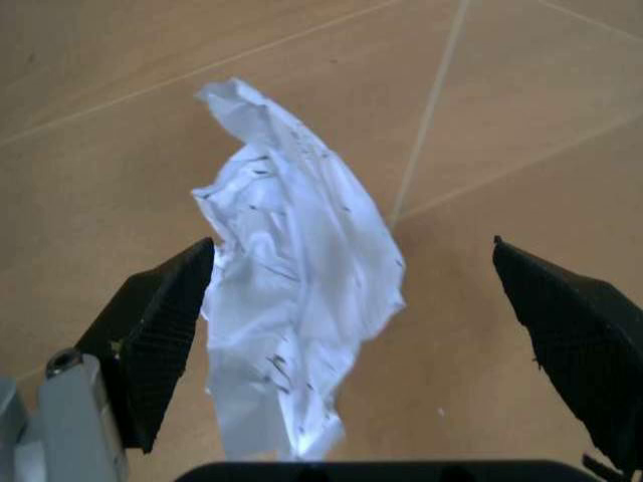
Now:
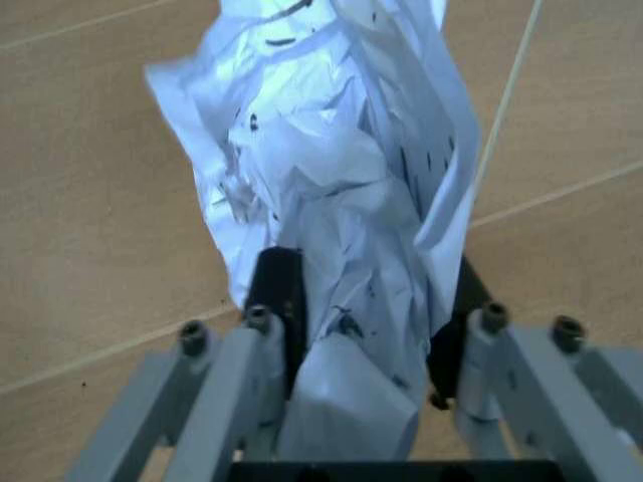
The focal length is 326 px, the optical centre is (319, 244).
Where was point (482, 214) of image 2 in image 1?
[408, 208]
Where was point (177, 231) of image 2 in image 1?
[201, 233]
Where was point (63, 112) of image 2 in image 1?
[117, 158]
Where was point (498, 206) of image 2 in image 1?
[418, 201]
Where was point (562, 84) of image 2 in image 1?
[461, 117]
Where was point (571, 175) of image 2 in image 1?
[467, 177]
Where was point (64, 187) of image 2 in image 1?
[121, 209]
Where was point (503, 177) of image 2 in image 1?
[422, 182]
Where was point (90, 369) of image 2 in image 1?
hidden
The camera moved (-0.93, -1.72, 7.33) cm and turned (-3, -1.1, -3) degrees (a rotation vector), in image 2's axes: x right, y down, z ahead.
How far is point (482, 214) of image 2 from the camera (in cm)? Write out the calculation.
Match in image 1: (408, 208)
Lens distortion: small, but non-square pixels can throw off triangulation
Depth ≈ 15.3 cm
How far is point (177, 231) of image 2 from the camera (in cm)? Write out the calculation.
Match in image 1: (201, 233)
Lens distortion: small
With the camera's turn undone = (201, 233) rotated by (3, 1.1, 3) degrees = (209, 210)
Parallax in x = 209 − 177 = 32 px
Pixels from centre = 209 − 319 = -110 px
Depth = (focal length × move right − pixels from centre × move ahead) ÷ parallax = (326 × (-0.93) − (-110) × 7.33) ÷ 32 = (-303.18 − (-806.3)) ÷ 32 = 503.12 ÷ 32 = 15.7 cm
